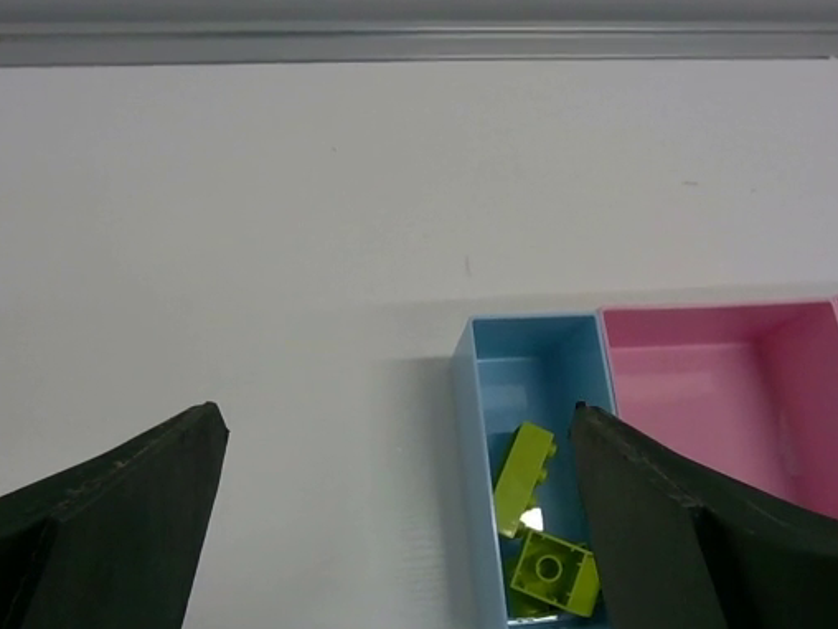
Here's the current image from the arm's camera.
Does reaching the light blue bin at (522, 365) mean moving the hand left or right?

right

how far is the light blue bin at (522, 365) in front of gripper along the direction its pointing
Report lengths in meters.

0.17 meters

